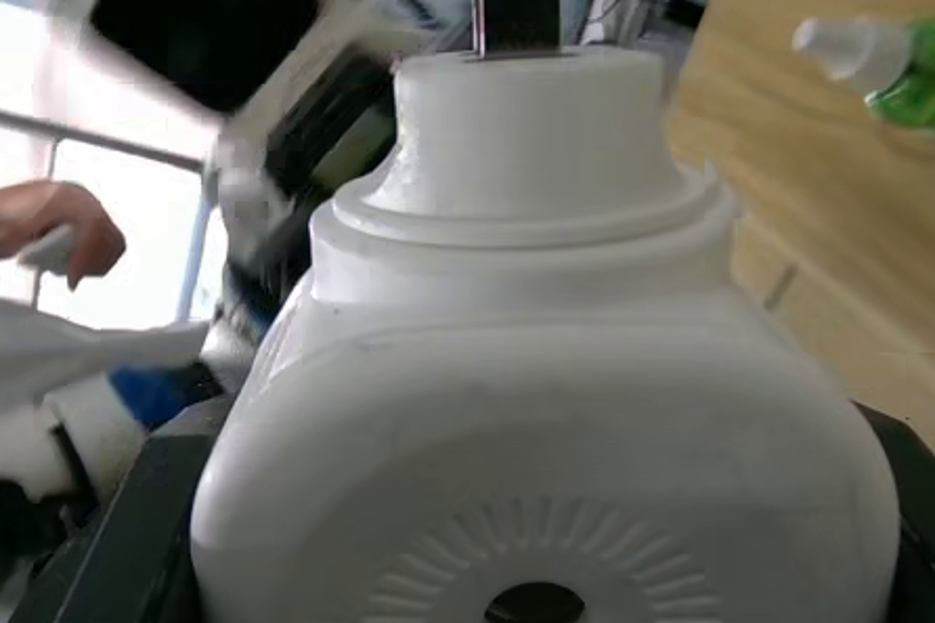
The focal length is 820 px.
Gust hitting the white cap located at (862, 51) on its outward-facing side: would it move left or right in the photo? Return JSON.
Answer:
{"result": "left"}
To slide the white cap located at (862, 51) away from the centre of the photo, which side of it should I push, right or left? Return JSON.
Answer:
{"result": "left"}
